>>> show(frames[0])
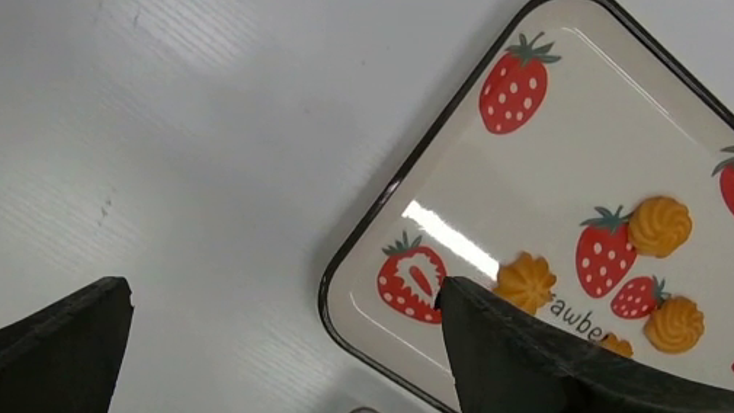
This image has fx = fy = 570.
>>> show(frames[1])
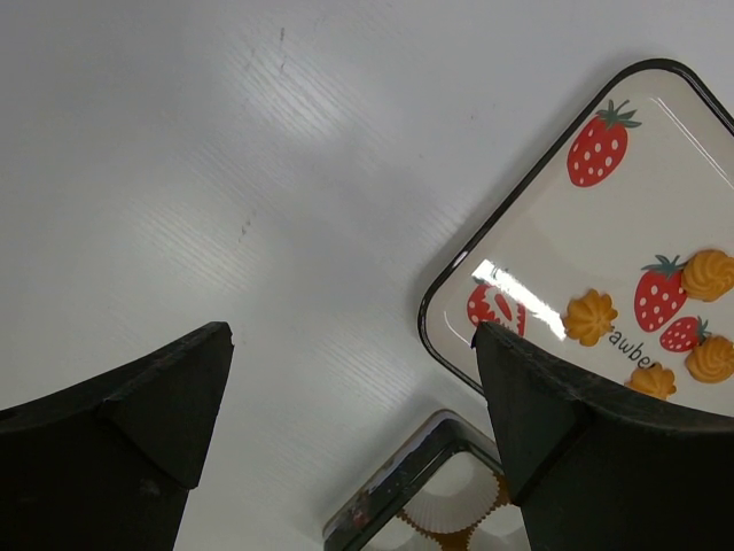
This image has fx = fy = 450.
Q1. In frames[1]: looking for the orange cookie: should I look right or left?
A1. Right

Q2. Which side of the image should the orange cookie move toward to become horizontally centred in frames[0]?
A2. Left

